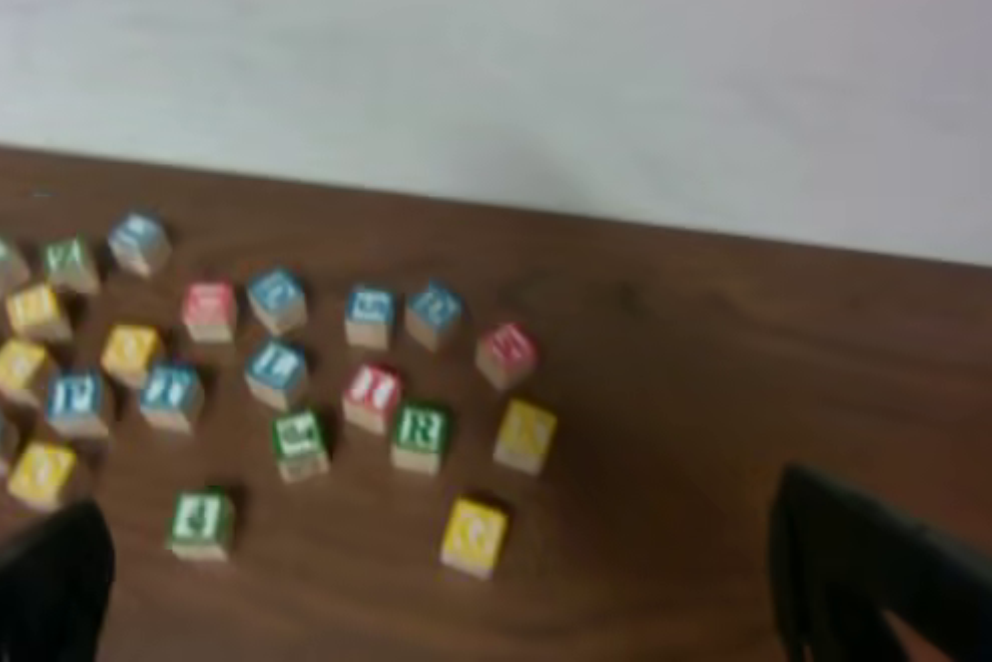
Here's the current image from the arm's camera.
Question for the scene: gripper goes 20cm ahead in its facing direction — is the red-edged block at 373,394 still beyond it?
Yes.
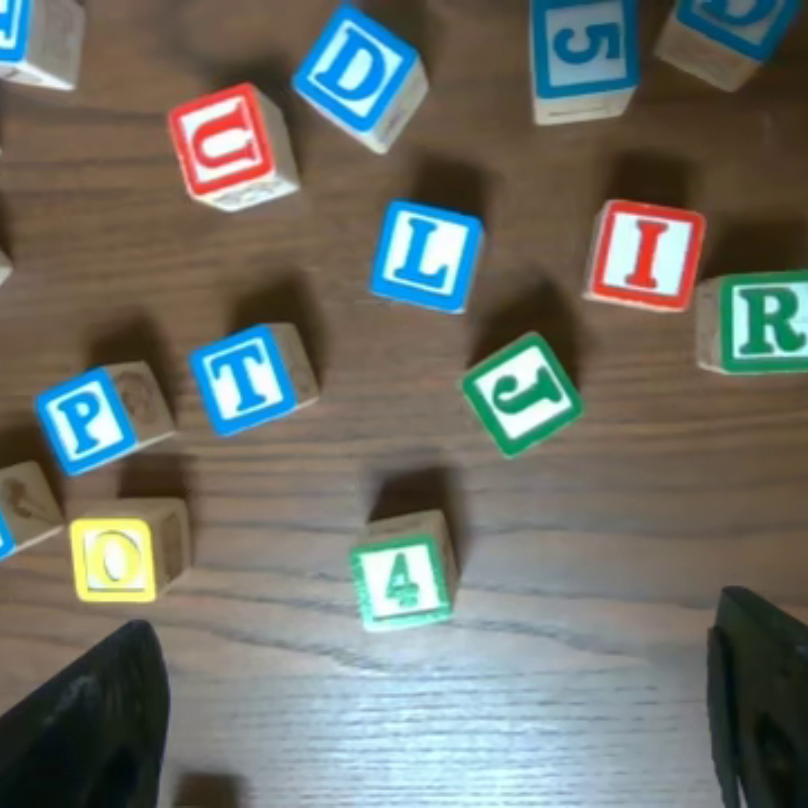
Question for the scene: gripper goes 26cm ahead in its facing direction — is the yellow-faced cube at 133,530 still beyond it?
No.
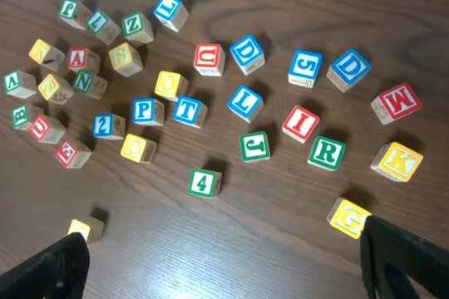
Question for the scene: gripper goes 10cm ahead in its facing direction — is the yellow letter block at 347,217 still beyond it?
Yes.
